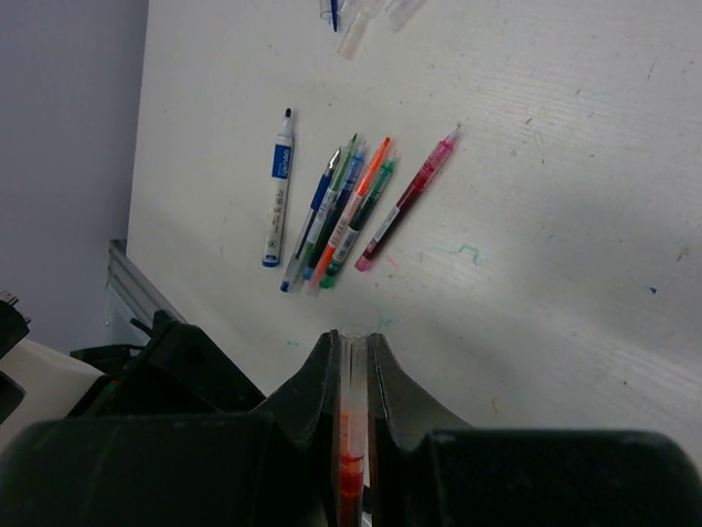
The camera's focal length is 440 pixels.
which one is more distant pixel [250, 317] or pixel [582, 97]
pixel [250, 317]
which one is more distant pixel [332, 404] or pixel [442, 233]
pixel [442, 233]
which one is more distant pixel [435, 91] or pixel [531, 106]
pixel [435, 91]
